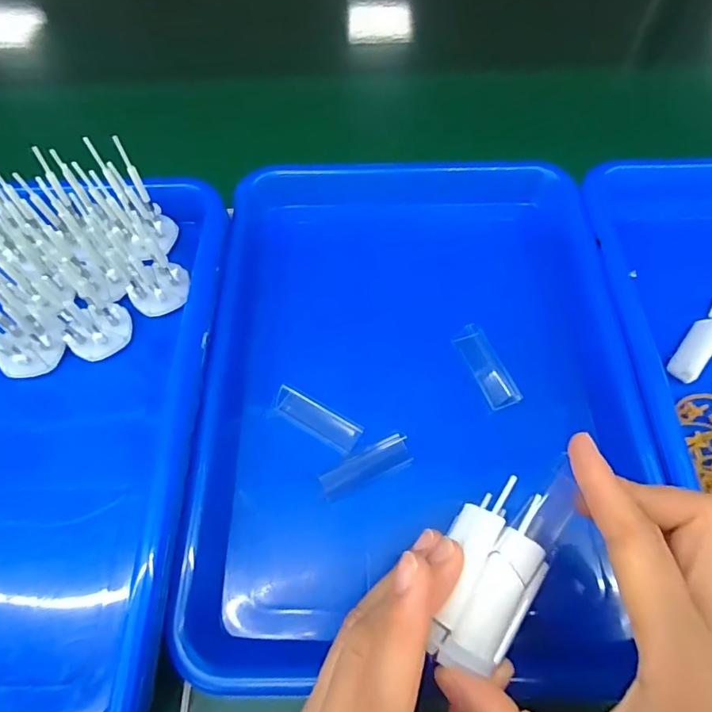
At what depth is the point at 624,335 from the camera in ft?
0.961

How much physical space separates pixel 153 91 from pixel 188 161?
0.241 m

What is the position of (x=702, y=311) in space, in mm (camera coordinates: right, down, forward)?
(228, -29, 328)

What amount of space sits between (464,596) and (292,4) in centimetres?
183.5

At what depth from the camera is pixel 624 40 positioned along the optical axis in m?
1.083

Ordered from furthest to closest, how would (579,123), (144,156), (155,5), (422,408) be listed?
(144,156)
(155,5)
(579,123)
(422,408)

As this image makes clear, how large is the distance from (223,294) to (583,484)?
0.233 m

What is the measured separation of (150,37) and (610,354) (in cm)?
176.8

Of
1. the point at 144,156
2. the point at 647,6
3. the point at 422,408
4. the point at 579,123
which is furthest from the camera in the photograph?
the point at 144,156

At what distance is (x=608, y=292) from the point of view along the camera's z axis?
12.19 inches

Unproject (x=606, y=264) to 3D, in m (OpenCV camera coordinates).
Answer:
(0.160, -0.058, 0.317)

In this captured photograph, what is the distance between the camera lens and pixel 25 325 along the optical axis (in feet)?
0.955

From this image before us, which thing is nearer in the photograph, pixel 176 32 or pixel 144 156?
pixel 176 32

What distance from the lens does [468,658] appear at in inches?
7.10

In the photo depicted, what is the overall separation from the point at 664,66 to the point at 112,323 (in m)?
1.321

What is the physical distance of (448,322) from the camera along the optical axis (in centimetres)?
34.9

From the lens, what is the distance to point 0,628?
0.769 feet

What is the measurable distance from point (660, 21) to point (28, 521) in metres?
1.385

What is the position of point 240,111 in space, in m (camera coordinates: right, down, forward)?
(-0.415, -0.878, 1.782)

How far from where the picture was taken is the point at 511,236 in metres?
0.354

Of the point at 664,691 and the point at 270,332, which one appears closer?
the point at 664,691

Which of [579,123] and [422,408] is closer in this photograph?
[422,408]

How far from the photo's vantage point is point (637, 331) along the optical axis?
0.292m
